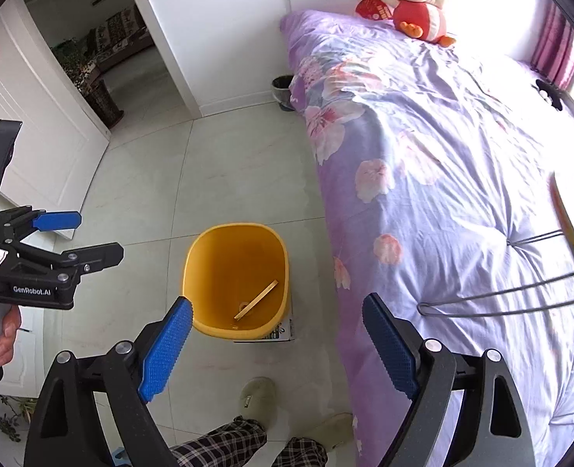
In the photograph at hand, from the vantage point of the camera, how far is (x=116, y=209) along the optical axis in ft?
3.391

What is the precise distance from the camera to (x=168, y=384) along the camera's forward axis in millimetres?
667

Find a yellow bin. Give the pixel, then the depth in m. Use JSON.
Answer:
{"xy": [197, 288], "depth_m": 0.484}

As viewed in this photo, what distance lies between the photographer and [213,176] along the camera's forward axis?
1.030 metres

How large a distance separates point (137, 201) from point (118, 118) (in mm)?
1107

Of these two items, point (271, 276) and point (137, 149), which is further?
point (137, 149)

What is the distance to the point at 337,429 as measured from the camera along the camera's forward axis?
52.9 cm

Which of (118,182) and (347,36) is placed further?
(118,182)

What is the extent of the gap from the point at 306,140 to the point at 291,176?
0.223 metres

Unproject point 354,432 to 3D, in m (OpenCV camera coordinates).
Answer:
(0.125, 0.356, 0.304)

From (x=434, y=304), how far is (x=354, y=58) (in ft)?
1.962

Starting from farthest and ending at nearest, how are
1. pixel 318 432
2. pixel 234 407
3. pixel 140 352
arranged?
pixel 234 407, pixel 318 432, pixel 140 352

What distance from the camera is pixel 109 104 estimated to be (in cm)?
132.1

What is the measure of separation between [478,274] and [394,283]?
0.149 meters

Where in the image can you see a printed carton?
(279,333)

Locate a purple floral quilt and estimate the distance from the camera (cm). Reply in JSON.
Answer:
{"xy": [455, 151], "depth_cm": 37.7}

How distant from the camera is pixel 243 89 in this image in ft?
3.681

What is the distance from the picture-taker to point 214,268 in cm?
55.7

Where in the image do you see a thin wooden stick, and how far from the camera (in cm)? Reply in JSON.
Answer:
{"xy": [256, 300], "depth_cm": 60.6}

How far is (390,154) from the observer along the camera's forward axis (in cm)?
35.7

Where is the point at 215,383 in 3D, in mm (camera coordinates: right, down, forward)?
(-237, 506, 665)
